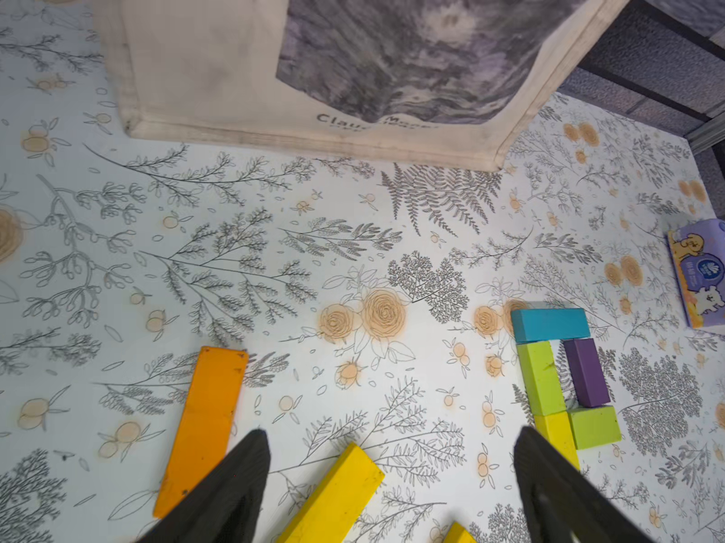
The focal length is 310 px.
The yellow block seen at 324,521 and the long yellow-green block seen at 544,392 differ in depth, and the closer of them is the yellow block.
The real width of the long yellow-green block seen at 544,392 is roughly 3 centimeters.
